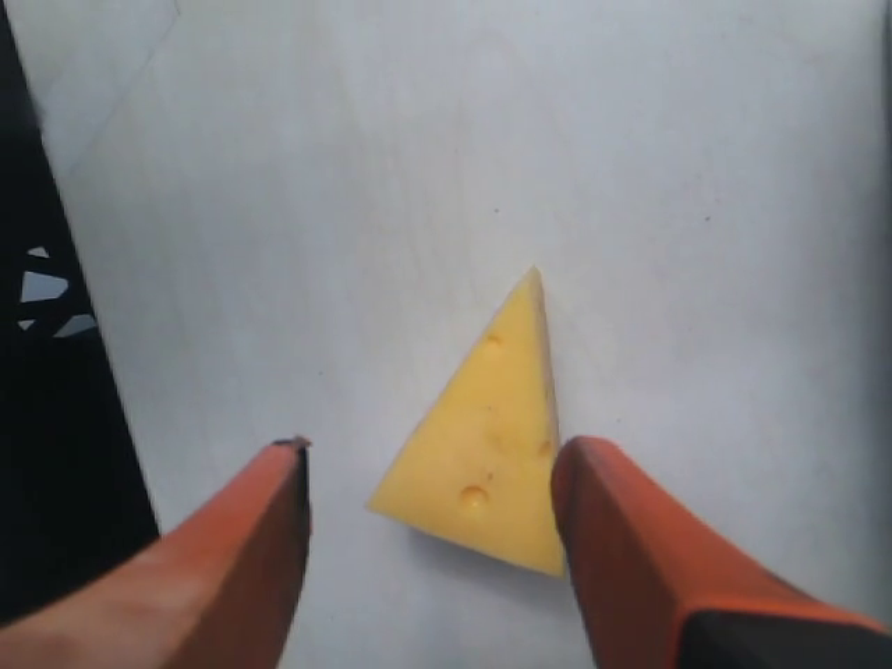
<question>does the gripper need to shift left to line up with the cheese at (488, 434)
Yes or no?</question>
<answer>no</answer>
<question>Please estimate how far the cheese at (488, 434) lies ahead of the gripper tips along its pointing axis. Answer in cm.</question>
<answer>3.8cm from the fingertips.</answer>
